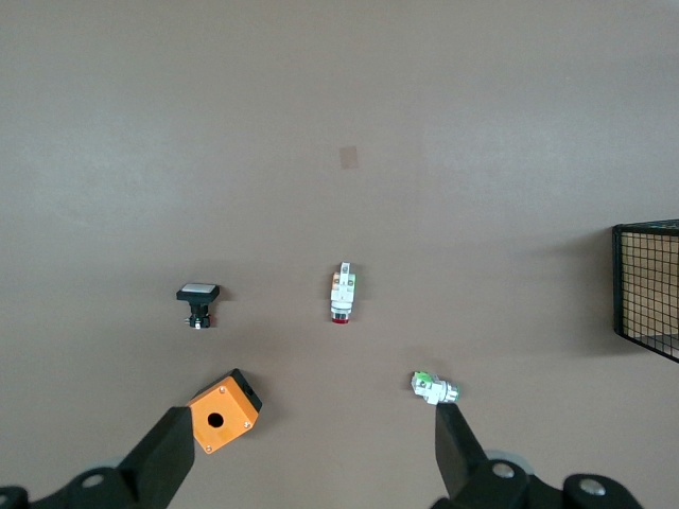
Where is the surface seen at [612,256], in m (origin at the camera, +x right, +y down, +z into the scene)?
(0.378, -0.004, 0.571)

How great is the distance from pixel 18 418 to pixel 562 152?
0.887 metres

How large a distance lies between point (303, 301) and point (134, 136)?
331mm

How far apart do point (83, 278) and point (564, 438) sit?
2.451 feet

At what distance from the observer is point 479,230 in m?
0.572

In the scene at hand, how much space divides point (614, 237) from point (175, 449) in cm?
61.6

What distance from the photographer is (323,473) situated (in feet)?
2.037

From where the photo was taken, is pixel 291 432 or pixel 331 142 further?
pixel 291 432

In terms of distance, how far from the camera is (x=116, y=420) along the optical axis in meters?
0.620

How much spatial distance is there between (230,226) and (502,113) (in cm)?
40.4

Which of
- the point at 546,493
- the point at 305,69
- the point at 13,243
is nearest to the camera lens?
the point at 546,493

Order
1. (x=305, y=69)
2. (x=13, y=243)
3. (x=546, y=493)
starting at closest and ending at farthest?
(x=546, y=493) → (x=305, y=69) → (x=13, y=243)

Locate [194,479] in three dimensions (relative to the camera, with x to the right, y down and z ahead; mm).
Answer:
(-228, 340, 628)

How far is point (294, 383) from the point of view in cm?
60.6

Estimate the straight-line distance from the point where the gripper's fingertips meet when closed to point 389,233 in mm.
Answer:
430

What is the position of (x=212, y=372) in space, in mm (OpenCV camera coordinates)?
(-193, 168, 607)

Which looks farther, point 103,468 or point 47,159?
point 47,159

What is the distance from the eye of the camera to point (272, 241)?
58.2 centimetres

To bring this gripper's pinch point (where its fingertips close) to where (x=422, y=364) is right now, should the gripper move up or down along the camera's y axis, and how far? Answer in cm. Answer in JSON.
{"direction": "down", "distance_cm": 9.1}

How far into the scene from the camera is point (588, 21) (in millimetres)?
536

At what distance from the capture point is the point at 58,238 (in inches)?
23.17

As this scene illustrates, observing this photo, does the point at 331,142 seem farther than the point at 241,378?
No

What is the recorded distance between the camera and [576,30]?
53.8 centimetres

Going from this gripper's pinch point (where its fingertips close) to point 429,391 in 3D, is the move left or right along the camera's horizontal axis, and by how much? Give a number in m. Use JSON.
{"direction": "right", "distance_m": 0.129}

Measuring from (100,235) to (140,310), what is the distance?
121 millimetres

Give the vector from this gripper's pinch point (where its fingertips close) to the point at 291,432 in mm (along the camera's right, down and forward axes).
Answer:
(-67, 198, 450)

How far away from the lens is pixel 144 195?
0.579m
